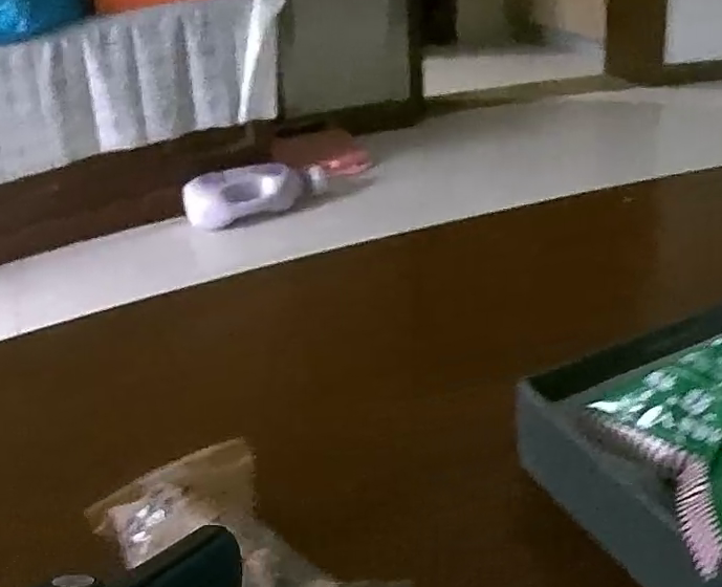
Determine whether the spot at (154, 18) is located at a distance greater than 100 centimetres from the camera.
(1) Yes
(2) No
1
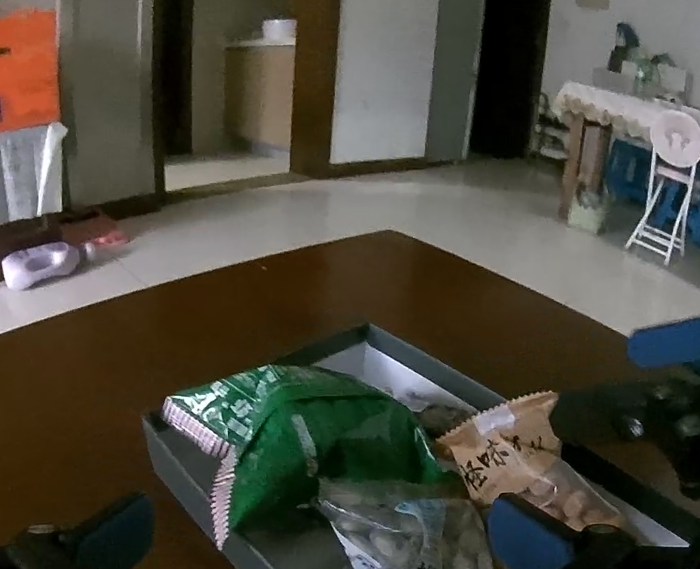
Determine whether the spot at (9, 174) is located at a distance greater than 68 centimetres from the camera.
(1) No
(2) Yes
2
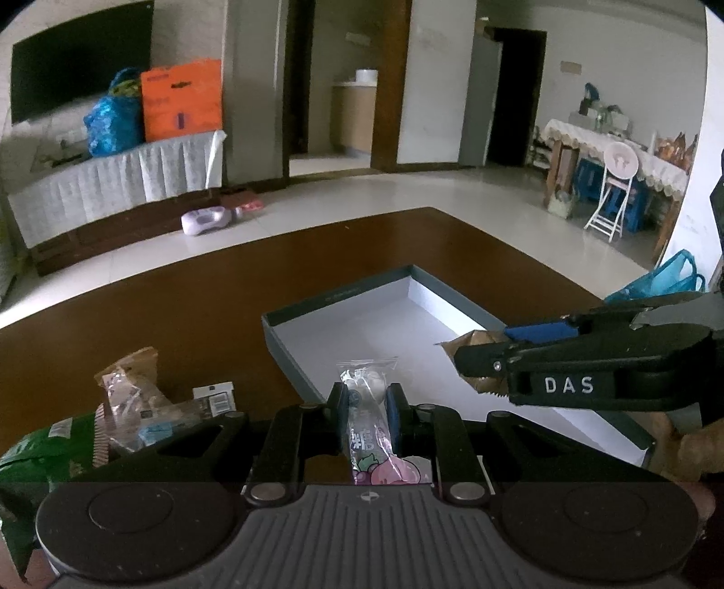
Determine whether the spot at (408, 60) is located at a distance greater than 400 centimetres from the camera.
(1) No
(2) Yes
1
